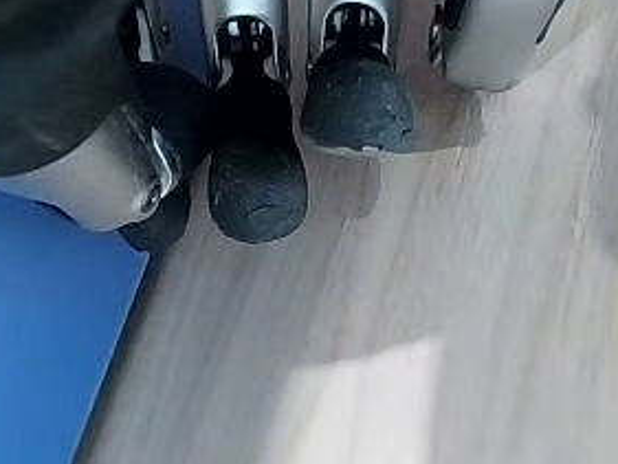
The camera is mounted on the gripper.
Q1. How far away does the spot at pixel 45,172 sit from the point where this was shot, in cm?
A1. Close to 8.5 centimetres.

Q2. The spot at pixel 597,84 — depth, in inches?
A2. The depth is 5.9 inches.

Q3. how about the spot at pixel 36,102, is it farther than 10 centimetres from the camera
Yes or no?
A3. No.

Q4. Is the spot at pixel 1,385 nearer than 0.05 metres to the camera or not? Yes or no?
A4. No.

